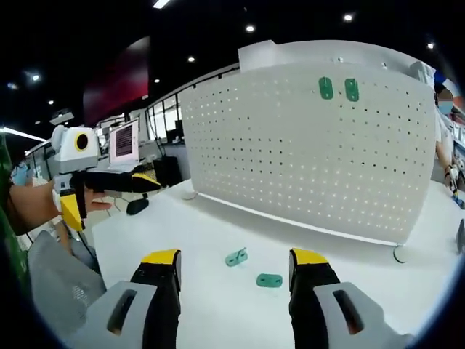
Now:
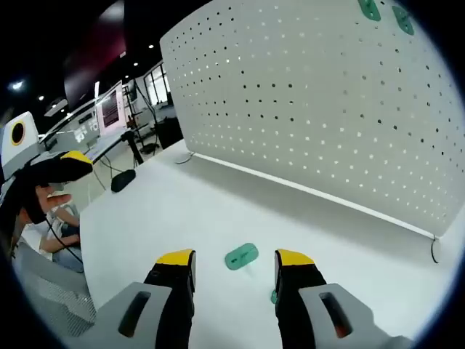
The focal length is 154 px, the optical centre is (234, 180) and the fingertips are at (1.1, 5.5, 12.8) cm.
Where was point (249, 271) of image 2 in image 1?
[243, 267]
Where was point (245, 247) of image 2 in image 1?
[240, 251]
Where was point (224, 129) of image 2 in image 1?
[226, 176]
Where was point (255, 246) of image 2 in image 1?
[246, 252]
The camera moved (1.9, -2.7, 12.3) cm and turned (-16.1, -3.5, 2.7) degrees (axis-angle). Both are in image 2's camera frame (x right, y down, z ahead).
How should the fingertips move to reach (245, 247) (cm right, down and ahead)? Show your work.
In image 1: (240, 251)
Lens distortion: too large to triangulate
Depth ≈ 18.7 cm
Right of the camera ≈ 1.4 cm
Down from the camera ≈ 8.8 cm
From the fingertips = (right, down, depth) − fingertips = (1.4, 8.8, 18.7) − (1.1, 5.5, 12.8) = (0.3, 3.3, 5.9) cm
Between the fingers? no
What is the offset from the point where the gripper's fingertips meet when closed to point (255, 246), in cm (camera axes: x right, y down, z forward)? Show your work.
In image 1: (246, 252)
Lens distortion: too large to triangulate
Depth ≈ 18.8 cm
Right of the camera ≈ 2.7 cm
Down from the camera ≈ 8.7 cm
From the fingertips = (right, down, depth) − fingertips = (2.7, 8.7, 18.8) − (1.1, 5.5, 12.8) = (1.6, 3.2, 6.0) cm
Between the fingers? no
